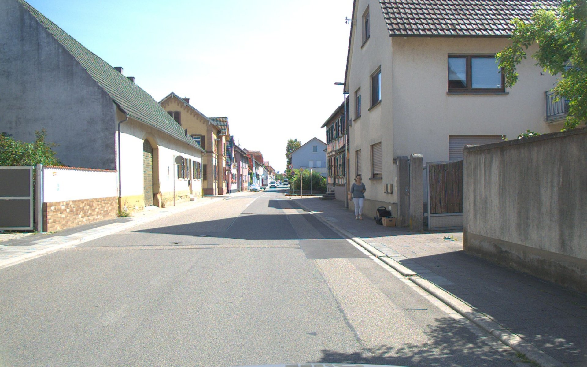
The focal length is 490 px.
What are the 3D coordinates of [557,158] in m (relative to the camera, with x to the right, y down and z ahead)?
(3.67, -0.30, 6.99)

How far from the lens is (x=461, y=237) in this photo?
12139 millimetres

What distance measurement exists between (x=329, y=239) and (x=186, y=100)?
55795 mm

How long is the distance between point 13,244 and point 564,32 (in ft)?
41.9

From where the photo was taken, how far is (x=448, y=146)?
53.7 feet

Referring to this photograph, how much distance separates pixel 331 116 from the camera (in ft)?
125

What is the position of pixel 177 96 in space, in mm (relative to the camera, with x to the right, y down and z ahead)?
(-14297, -9449, 58498)

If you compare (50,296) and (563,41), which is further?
(50,296)

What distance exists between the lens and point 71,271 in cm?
884

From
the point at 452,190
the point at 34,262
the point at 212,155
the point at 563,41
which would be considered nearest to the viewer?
the point at 563,41

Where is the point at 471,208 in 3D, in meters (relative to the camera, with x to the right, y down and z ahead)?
(3.45, 0.53, 9.81)

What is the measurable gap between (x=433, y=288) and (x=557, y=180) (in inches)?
90.0

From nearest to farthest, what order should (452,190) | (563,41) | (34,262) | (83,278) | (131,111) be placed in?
(563,41)
(83,278)
(34,262)
(452,190)
(131,111)

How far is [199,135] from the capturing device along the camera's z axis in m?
59.1

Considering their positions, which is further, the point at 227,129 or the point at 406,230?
the point at 227,129

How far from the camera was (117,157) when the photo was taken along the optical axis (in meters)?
21.7

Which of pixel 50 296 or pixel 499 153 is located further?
pixel 499 153

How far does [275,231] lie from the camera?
15.3 metres

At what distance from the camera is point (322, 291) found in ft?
22.8

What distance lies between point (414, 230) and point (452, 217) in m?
1.22

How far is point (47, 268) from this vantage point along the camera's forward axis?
9.34 m

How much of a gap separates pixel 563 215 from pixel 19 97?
72.3ft

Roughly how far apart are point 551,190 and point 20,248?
454 inches
